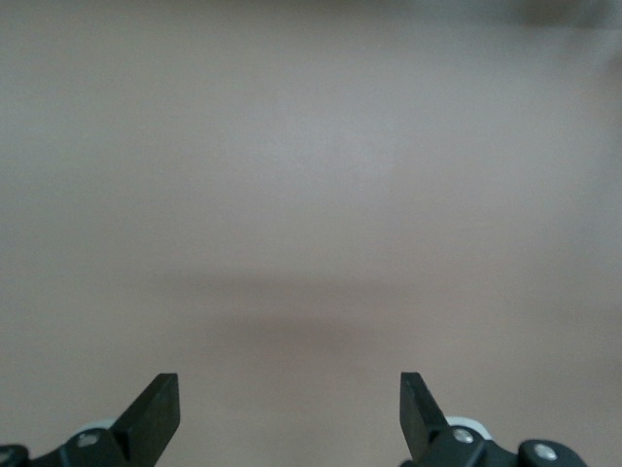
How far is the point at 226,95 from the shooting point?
1.889ft

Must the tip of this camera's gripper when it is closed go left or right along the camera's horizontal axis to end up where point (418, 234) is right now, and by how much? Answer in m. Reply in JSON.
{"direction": "right", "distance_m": 0.178}

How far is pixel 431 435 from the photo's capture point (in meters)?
0.112

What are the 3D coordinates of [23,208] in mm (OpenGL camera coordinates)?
(-457, 46, -587)

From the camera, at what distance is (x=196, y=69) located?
0.571m

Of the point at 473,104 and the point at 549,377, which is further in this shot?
the point at 549,377

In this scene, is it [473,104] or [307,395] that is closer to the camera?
[473,104]

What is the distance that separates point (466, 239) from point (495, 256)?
0.186 feet

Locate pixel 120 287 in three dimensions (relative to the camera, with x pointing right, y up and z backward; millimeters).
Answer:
(-313, -80, -604)

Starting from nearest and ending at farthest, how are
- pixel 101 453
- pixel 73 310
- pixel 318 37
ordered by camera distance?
pixel 101 453 < pixel 318 37 < pixel 73 310

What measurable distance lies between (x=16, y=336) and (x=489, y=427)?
0.805m

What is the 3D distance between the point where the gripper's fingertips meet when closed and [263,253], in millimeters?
445

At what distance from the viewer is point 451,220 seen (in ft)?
1.979

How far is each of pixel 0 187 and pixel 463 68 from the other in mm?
743

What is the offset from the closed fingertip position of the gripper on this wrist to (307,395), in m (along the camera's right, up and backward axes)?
(0.000, -0.202, -0.465)

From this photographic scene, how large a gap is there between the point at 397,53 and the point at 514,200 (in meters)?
0.296

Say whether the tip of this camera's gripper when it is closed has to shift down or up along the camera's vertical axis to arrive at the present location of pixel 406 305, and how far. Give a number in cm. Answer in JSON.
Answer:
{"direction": "down", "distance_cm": 4.8}

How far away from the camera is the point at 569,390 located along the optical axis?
0.638m

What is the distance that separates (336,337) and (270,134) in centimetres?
34.1

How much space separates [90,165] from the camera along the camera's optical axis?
0.583m

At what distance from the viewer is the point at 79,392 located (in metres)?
0.620

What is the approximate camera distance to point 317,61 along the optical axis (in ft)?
1.880

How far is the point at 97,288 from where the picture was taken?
60.3 centimetres

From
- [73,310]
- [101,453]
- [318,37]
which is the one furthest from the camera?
[73,310]

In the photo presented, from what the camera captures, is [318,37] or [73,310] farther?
[73,310]

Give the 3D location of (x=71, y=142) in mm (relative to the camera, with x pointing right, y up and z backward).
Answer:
(-376, 147, -578)

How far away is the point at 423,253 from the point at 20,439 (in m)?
0.734
